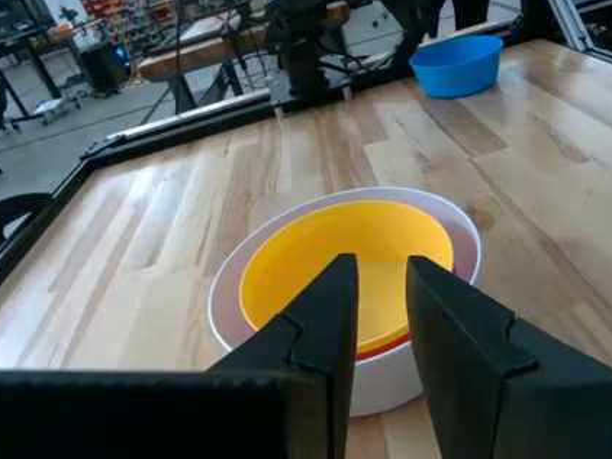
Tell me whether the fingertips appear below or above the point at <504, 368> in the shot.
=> The fingertips appear above the point at <504, 368> in the shot.
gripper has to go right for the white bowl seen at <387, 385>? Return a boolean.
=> True
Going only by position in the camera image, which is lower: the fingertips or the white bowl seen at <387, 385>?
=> The white bowl seen at <387, 385> is lower in the camera image.
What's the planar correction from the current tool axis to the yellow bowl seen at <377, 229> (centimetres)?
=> It's 1.2 cm right and 6.5 cm down.
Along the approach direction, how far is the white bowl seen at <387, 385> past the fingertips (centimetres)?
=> 8.8 cm forward.
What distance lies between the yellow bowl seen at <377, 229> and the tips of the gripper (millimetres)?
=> Something like 197 mm.
